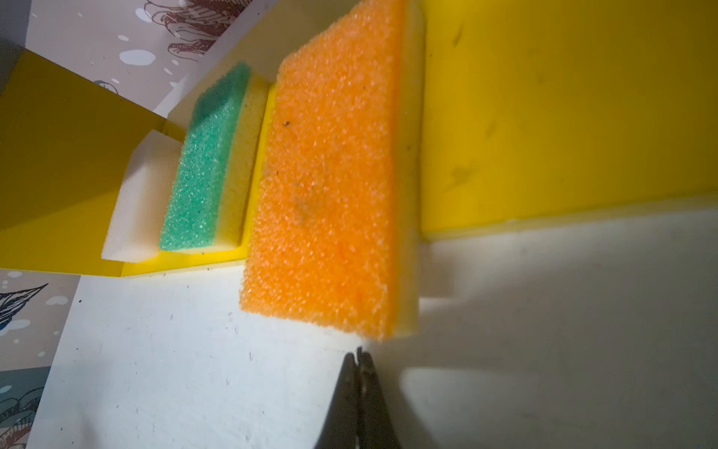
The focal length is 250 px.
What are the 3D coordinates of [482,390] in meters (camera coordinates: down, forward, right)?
(0.048, 0.076, 0.037)

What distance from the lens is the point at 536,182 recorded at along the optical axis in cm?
7.0

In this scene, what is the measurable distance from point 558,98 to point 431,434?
103 millimetres

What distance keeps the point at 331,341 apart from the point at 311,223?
5.3cm

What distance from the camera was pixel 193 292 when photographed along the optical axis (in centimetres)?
19.8

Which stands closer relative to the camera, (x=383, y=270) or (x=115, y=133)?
(x=383, y=270)

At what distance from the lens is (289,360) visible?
123mm

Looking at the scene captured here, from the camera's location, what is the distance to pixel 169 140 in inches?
9.84

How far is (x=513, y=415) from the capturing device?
70 mm

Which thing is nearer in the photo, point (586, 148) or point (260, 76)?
point (586, 148)

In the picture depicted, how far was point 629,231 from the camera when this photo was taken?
0.215 feet

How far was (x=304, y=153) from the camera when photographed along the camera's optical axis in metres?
0.104

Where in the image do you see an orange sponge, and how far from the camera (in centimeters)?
[326,186], 9.2 centimeters

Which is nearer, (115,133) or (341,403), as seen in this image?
(341,403)

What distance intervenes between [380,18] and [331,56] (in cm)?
2.4

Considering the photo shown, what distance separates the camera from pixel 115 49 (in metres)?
0.404

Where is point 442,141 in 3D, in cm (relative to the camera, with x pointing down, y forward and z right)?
(-2.6, 8.9, 3.0)

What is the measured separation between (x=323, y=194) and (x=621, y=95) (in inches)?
3.40
